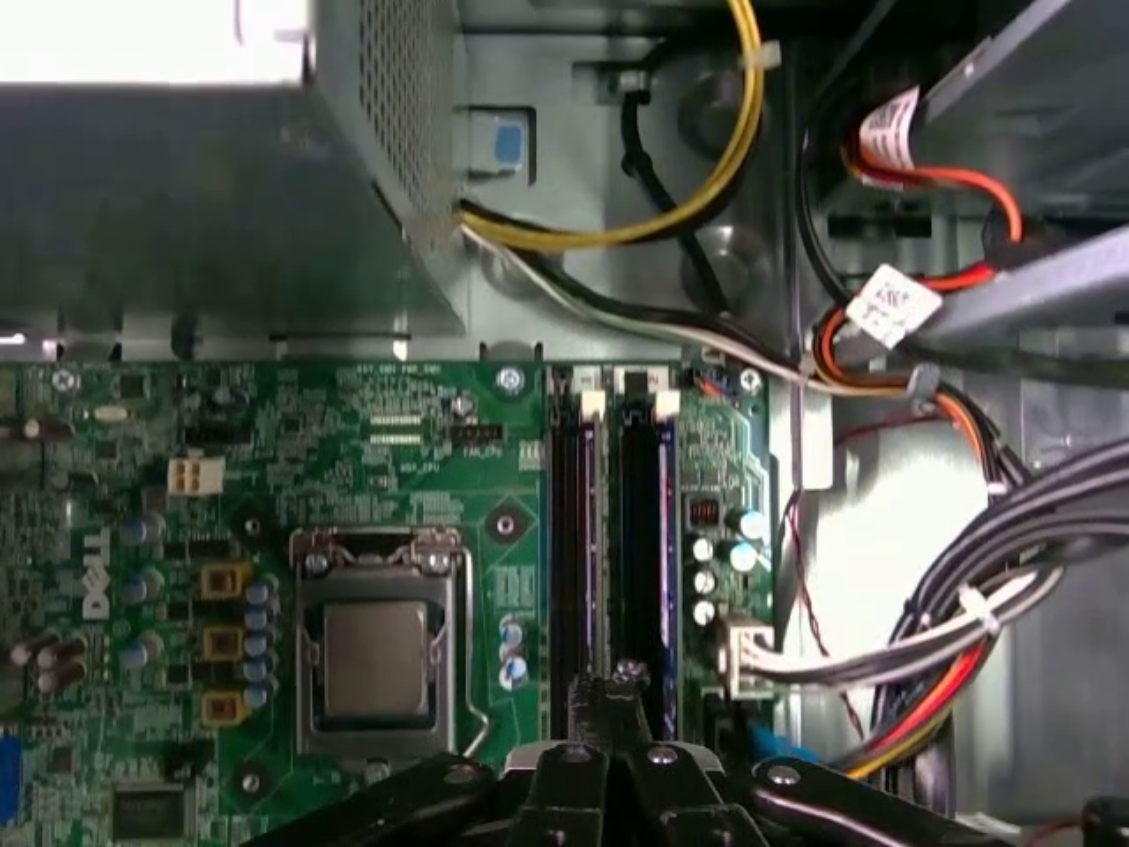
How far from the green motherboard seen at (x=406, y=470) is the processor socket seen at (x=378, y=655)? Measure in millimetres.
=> 54 millimeters
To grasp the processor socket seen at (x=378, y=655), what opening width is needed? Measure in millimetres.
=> 30 millimeters
